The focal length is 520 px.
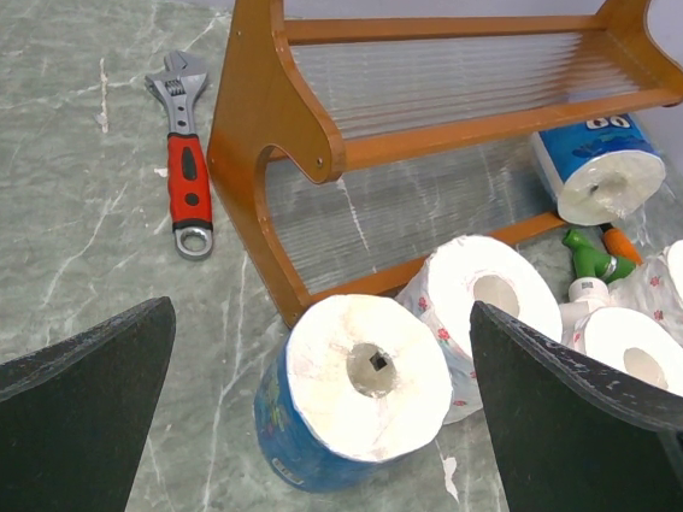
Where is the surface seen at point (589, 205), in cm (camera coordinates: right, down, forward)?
(27.5, -5.6, 57.4)

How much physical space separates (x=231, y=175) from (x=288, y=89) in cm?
13.1

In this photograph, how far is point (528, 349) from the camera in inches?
4.24

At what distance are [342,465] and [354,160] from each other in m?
0.19

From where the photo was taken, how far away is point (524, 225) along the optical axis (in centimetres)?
57.3

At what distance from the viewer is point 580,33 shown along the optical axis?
59.3cm

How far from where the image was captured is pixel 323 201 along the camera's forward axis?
1.720 feet

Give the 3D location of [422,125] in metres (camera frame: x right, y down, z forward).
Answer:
(0.060, -0.096, 0.383)

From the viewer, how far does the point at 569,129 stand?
0.57 m

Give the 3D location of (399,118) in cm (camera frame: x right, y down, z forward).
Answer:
(4.2, -10.1, 38.0)

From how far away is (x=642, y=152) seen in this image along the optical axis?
0.52 meters

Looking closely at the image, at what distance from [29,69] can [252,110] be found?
0.26 metres

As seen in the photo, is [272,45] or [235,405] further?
[235,405]

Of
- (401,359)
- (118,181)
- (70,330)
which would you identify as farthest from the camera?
(118,181)

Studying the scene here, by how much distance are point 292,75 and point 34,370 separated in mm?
281

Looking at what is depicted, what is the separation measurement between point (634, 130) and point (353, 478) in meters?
0.46

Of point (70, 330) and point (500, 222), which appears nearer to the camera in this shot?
point (70, 330)

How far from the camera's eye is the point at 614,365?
1.240 ft

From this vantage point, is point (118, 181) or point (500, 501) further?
point (118, 181)

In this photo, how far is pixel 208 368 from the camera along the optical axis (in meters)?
0.39

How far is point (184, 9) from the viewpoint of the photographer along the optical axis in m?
0.62

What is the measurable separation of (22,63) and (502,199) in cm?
53.0

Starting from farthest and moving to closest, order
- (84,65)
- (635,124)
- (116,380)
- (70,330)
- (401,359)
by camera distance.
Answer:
(635,124) > (84,65) > (70,330) > (401,359) > (116,380)
